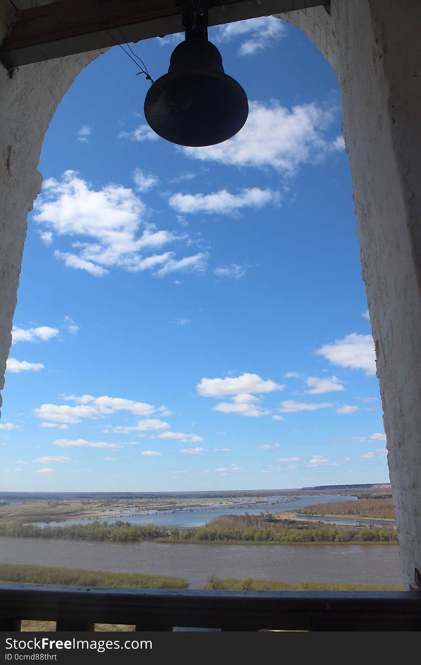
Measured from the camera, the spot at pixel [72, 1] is 2.25 m away.
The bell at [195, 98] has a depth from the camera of 2.11 m.
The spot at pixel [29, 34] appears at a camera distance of 2.26 m.
